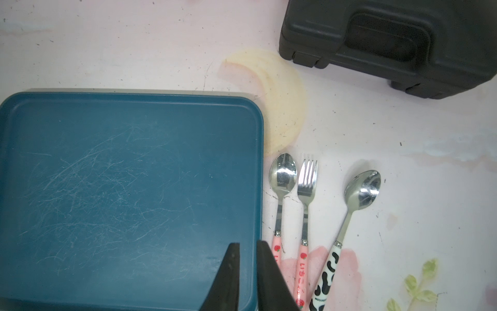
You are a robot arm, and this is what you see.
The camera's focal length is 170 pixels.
end effector lateral offset to the black plastic case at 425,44: 20 centimetres right
lateral correction for the steel spoon at 363,188: right
Up/down (gripper camera) from the gripper axis to the black plastic case: up
gripper advance to level with the steel spoon at 363,188: 11 centimetres
remaining stroke from the fingertips to the black plastic case: 17 centimetres
